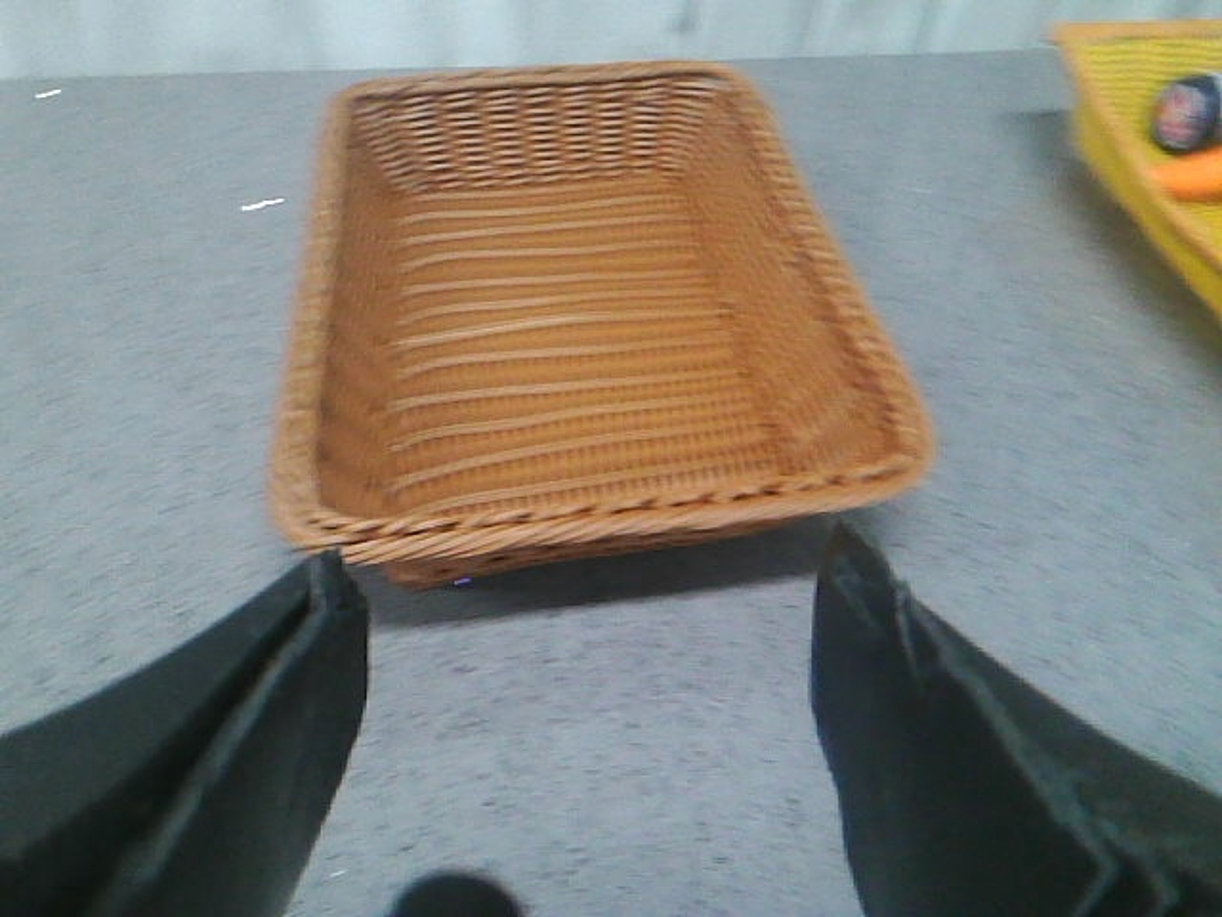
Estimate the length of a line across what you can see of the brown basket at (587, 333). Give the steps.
Actual size: about 24.1 cm
Edge pixels: (291, 350), (844, 261)
Apparent size = sqrt((844 - 291)^2 + (350 - 261)^2) = 560 px
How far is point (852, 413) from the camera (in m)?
0.381
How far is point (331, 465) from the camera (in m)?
0.350
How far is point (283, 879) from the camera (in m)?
0.092
